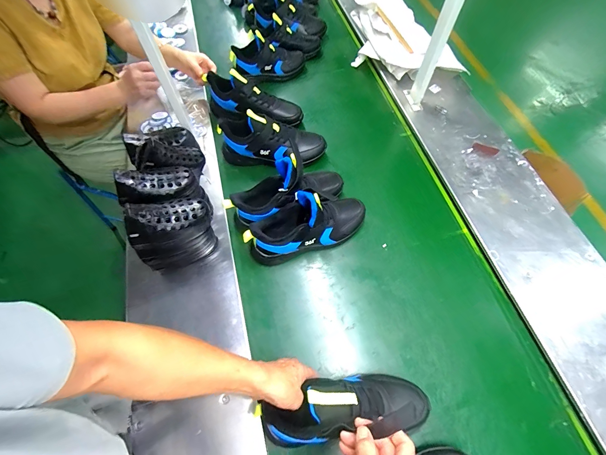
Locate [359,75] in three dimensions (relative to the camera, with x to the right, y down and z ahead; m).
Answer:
(0.198, -0.531, 1.007)

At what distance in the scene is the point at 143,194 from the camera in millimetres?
538

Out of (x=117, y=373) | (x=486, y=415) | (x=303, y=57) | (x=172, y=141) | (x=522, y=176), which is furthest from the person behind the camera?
(x=303, y=57)

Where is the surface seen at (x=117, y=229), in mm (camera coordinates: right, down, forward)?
(-1060, 12, 1642)

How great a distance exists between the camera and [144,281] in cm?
63.4

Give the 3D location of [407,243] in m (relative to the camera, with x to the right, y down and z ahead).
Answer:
(0.254, 0.038, 0.701)

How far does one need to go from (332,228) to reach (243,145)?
12.67 inches

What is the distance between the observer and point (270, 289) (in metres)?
0.653

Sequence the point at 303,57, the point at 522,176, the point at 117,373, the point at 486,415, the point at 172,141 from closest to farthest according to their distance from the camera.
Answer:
the point at 117,373 → the point at 486,415 → the point at 172,141 → the point at 522,176 → the point at 303,57

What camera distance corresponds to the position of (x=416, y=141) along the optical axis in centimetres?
82.7

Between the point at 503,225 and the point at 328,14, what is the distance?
2.939 ft

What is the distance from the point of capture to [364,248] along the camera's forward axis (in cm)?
69.7

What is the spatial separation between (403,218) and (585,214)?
1.564 meters

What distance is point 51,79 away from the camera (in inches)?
36.82

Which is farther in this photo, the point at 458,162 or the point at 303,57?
the point at 303,57

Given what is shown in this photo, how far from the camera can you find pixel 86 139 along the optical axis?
0.953 m

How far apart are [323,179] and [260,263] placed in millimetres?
261

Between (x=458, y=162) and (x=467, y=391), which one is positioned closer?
(x=467, y=391)

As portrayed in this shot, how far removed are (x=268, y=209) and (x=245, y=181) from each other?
0.664 ft

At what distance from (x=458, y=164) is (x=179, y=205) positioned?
0.700 meters

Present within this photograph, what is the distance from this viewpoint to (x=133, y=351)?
324mm

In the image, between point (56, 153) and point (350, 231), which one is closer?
point (350, 231)

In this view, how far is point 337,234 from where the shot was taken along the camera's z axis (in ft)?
2.190
